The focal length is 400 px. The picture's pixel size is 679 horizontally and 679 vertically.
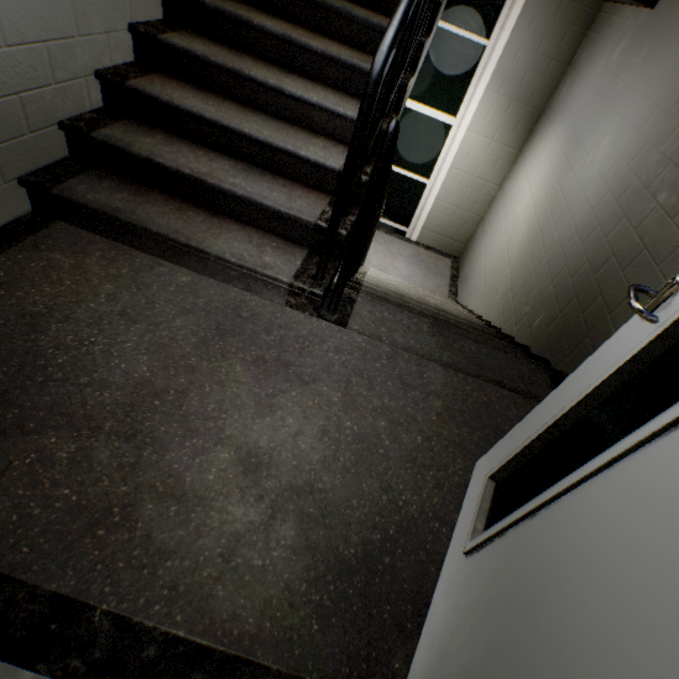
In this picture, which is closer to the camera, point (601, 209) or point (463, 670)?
point (463, 670)

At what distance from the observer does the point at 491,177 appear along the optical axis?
5535 mm

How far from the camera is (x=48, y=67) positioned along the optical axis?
1845 millimetres

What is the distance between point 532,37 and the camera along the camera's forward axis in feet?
14.7

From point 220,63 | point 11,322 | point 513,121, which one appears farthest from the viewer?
point 513,121

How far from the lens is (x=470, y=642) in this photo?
89 centimetres

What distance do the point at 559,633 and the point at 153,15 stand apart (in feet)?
10.6

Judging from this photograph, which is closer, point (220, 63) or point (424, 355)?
point (424, 355)

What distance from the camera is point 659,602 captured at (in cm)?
50

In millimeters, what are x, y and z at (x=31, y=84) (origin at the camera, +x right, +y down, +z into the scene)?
(-1343, -1112, 1799)

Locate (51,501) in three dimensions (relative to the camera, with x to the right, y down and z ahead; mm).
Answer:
(-848, 480, 1200)

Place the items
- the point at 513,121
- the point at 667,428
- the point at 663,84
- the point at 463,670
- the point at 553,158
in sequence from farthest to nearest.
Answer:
the point at 513,121, the point at 553,158, the point at 663,84, the point at 463,670, the point at 667,428

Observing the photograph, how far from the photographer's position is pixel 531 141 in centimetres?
489

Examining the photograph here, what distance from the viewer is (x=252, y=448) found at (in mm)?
1466

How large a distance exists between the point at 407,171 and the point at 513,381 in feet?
15.6

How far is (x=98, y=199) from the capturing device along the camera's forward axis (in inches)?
76.5

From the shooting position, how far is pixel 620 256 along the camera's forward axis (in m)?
2.24

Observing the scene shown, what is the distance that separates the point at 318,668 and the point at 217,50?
113 inches

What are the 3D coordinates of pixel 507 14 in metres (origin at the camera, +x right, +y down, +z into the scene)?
(1.93, -3.71, 4.48)

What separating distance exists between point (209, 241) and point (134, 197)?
474 mm

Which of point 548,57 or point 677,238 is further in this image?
point 548,57

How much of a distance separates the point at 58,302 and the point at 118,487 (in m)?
0.89

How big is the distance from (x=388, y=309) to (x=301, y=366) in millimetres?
692
